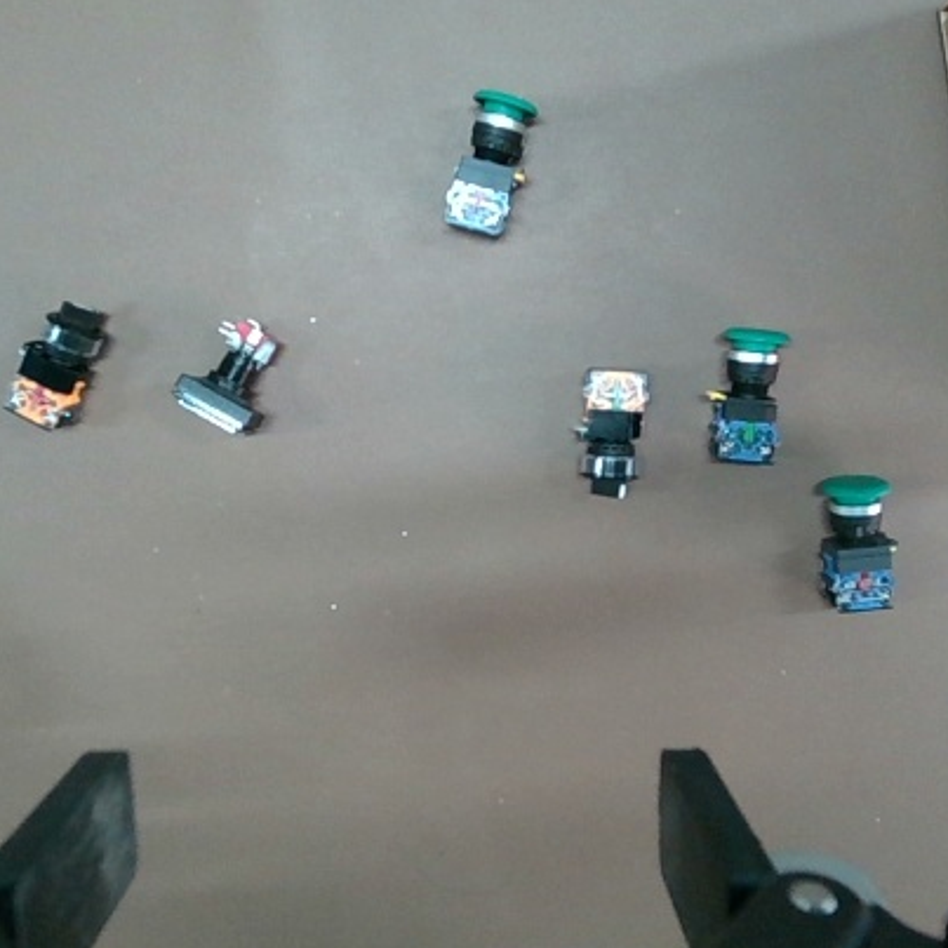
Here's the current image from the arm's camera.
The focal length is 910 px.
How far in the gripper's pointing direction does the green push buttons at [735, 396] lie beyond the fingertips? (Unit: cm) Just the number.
37.9
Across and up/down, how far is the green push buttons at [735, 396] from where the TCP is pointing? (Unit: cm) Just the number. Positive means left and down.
[-18.1, -4.8]
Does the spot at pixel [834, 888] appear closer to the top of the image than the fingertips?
no
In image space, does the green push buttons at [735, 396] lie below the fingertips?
no
